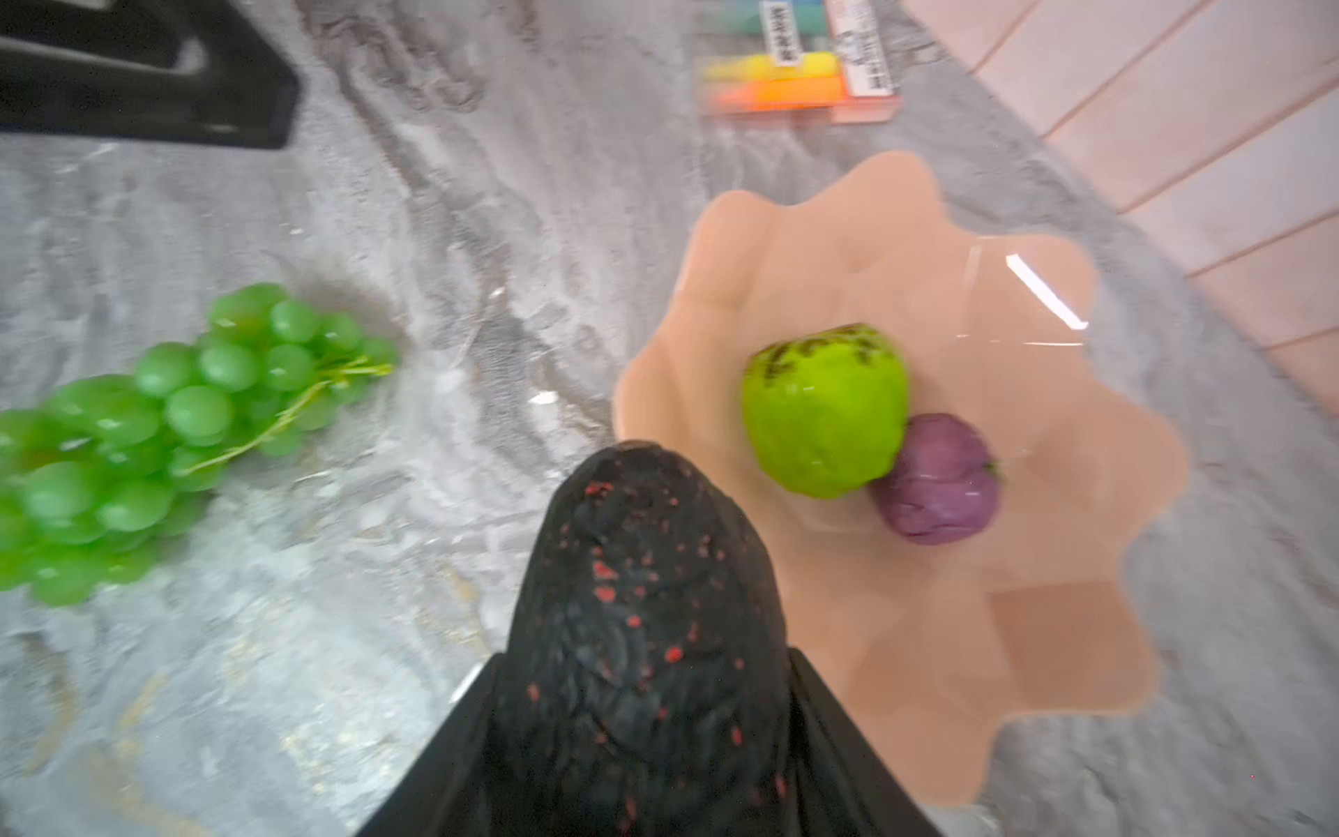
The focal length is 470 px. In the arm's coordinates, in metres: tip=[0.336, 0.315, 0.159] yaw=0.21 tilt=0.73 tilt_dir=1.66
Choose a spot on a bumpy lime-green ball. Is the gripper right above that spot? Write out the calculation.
Bumpy lime-green ball: pixel (825, 385)
Where the gripper would land: (632, 676)
Offset right in the image ~ 0.086 m
Offset up in the image ~ 0.082 m
Image right, in the arm's axes = (cos(yaw), sin(yaw)) = (cos(0.21), sin(0.21)) = (0.978, 0.208)
Image up, in the arm's axes = (-sin(yaw), cos(yaw)) = (-0.208, 0.978)
Move = offset right * image right + offset up * image up = 0.086 * (0.978, 0.208) + 0.082 * (-0.208, 0.978) = (0.067, 0.098) m
Target = tip + move = (0.336, 0.315) + (0.067, 0.098) = (0.403, 0.413) m
Distance to move = sqrt(0.067**2 + 0.098**2) = 0.119 m
Lined up (within 0.02 m)? 0.119 >= 0.02, so no
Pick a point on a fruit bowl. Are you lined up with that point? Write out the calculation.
Fruit bowl: pixel (964, 635)
Where the gripper would land: (632, 676)
Offset right in the image ~ 0.166 m
Offset up in the image ~ -0.016 m (as if seen from straight overhead; perspective puts the point's pixel above the landing spot)
Image right, in the arm's axes = (cos(yaw), sin(yaw)) = (cos(0.21), sin(0.21)) = (0.978, 0.208)
Image up, in the arm's axes = (-sin(yaw), cos(yaw)) = (-0.208, 0.978)
Move = offset right * image right + offset up * image up = 0.166 * (0.978, 0.208) + (-0.016) * (-0.208, 0.978) = (0.166, 0.019) m
Target = tip + move = (0.336, 0.315) + (0.166, 0.019) = (0.502, 0.334) m
Distance to move = sqrt(0.166**2 + 0.019**2) = 0.167 m
Lined up (within 0.02 m)? 0.167 >= 0.02, so no
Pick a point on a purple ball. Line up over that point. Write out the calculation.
Purple ball: pixel (936, 498)
Where the gripper would land: (632, 676)
Offset right in the image ~ 0.147 m
Offset up in the image ~ 0.041 m
Image right, in the arm's axes = (cos(yaw), sin(yaw)) = (cos(0.21), sin(0.21)) = (0.978, 0.208)
Image up, in the arm's axes = (-sin(yaw), cos(yaw)) = (-0.208, 0.978)
Move = offset right * image right + offset up * image up = 0.147 * (0.978, 0.208) + 0.041 * (-0.208, 0.978) = (0.135, 0.071) m
Target = tip + move = (0.336, 0.315) + (0.135, 0.071) = (0.471, 0.386) m
Distance to move = sqrt(0.135**2 + 0.071**2) = 0.153 m
Lined up already (within 0.02 m)? 0.153 >= 0.02, so no
